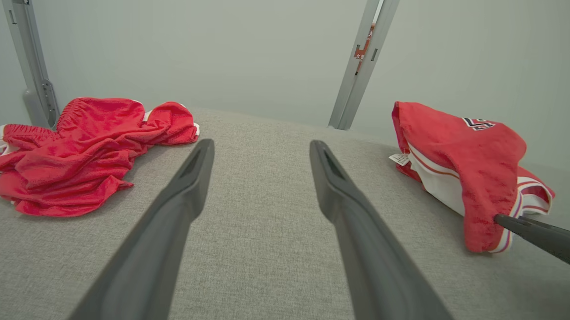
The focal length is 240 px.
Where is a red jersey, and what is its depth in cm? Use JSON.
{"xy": [461, 161], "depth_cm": 25.7}
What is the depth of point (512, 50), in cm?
64.3
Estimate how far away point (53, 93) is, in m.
0.839
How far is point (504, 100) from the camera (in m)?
0.709
